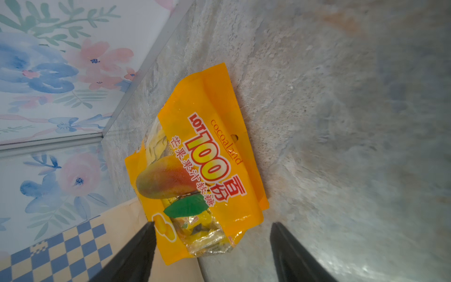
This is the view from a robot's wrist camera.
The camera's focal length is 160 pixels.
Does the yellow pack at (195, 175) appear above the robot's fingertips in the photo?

yes

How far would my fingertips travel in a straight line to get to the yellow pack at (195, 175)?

~58 millimeters

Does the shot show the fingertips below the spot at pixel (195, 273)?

no

